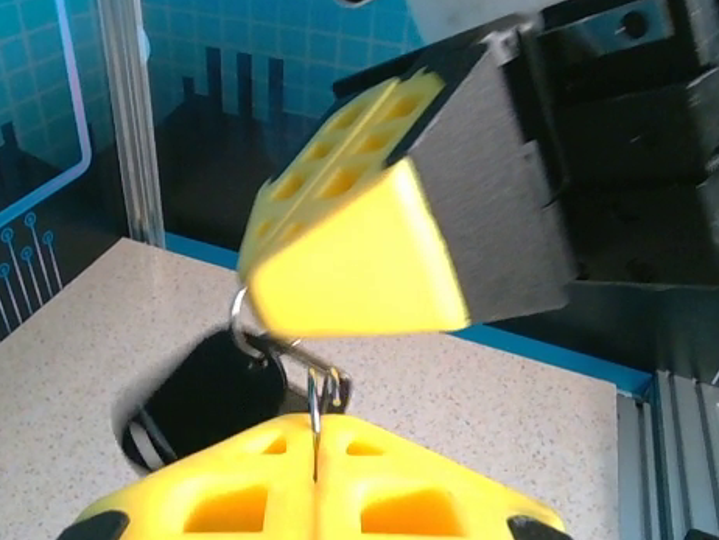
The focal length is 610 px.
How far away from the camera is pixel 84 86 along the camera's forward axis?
71.5 centimetres

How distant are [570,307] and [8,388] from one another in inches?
26.20

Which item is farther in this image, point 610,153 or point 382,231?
point 610,153

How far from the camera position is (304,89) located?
0.714 metres

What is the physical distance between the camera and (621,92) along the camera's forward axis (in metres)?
0.137

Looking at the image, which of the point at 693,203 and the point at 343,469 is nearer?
the point at 343,469

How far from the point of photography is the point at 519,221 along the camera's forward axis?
0.128 m

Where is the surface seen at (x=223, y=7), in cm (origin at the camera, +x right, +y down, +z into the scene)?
(-16.0, -30.9, 68.0)

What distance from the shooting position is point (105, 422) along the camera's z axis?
0.635m

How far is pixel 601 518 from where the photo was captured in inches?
24.15

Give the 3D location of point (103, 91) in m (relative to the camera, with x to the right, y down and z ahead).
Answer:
(-0.333, -0.233, 0.749)

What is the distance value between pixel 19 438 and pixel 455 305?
0.636 metres

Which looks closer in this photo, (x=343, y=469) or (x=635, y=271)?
(x=343, y=469)

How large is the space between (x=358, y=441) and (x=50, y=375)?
0.695 metres

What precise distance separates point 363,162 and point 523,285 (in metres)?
0.042

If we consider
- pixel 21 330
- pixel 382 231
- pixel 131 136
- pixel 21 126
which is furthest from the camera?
pixel 131 136

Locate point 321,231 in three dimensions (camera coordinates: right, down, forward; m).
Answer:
(-0.007, -0.007, 0.112)

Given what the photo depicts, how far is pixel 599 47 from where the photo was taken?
0.136 m

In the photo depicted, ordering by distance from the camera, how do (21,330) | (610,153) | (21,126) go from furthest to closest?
(21,330) → (21,126) → (610,153)

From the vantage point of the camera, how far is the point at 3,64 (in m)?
0.592

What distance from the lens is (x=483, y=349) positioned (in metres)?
0.782

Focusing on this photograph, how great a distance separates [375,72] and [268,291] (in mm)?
89

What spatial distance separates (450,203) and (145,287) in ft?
2.481
